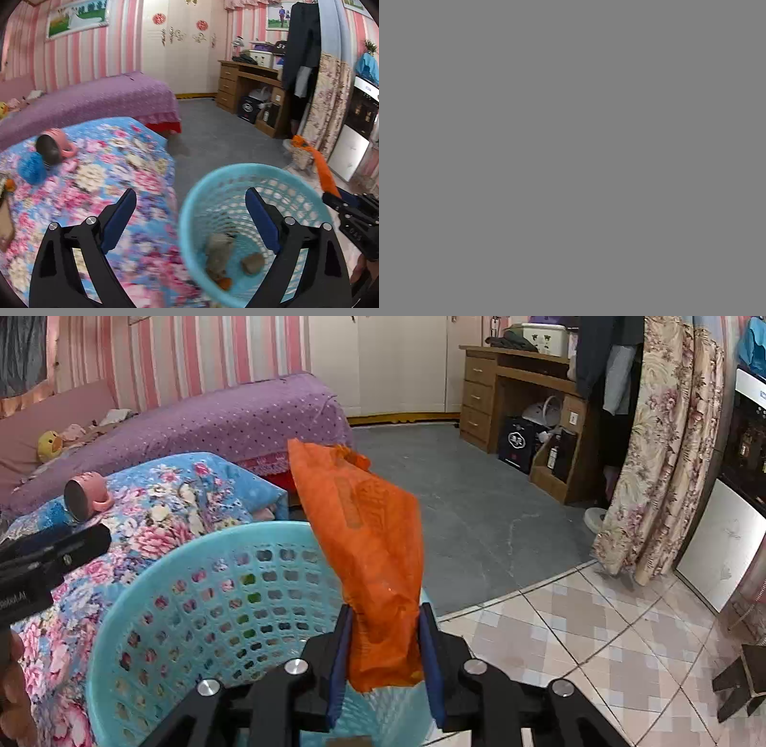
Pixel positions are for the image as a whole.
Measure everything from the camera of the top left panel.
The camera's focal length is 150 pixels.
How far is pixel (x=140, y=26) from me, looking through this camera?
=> About 168.5 cm
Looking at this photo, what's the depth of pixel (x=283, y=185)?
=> About 25.1 cm
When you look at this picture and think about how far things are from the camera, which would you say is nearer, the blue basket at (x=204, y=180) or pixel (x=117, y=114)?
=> The blue basket at (x=204, y=180)
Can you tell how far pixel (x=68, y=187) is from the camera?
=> About 19.2 cm
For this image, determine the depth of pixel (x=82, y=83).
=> About 163.4 cm
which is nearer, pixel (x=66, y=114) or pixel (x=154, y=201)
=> Pixel (x=154, y=201)
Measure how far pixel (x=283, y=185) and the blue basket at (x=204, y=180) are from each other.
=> About 16.7 cm
